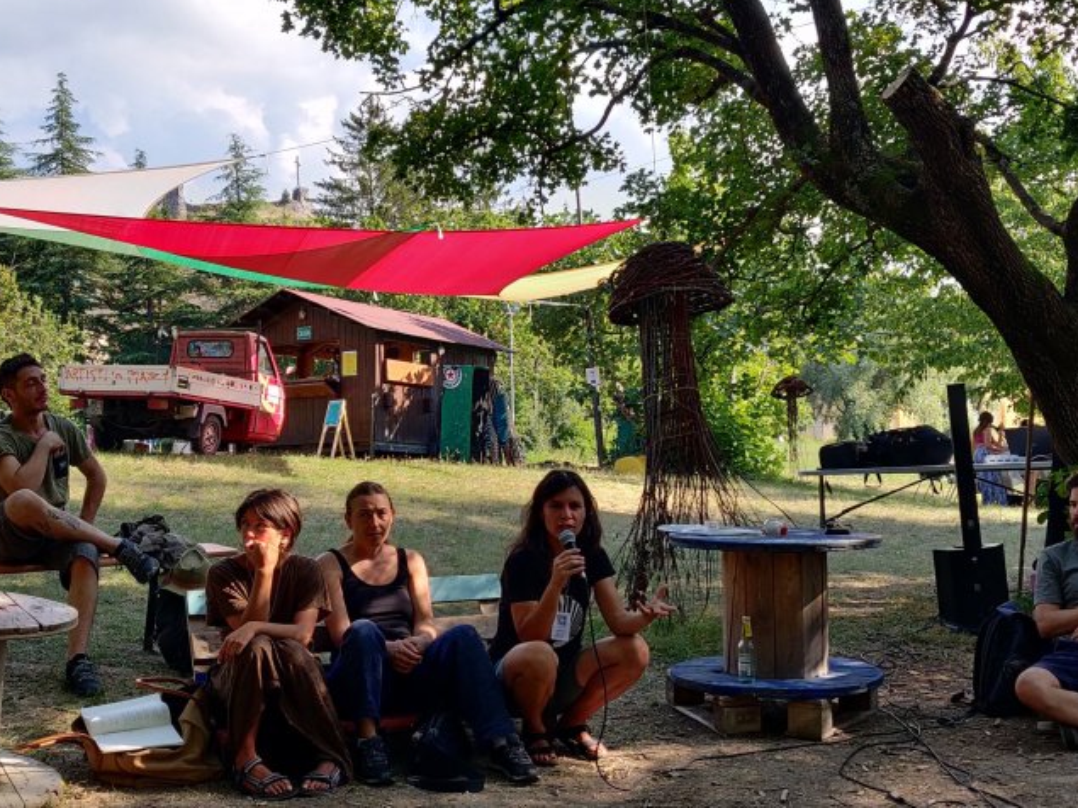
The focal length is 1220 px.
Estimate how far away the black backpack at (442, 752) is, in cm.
349.4
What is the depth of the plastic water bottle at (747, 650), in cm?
435.5
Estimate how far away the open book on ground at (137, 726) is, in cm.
350.8
